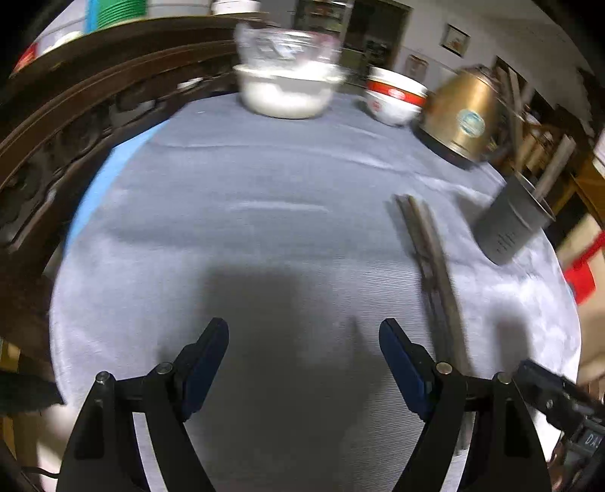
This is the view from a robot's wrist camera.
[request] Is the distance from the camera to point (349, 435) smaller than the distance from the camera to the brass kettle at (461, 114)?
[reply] yes
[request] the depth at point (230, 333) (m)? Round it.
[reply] 0.14 metres
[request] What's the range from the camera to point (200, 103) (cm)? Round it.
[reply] 34 centimetres
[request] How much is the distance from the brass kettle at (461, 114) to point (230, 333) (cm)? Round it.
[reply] 48 centimetres
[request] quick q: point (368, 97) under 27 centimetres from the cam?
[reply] no
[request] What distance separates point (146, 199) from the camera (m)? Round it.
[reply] 0.19 metres
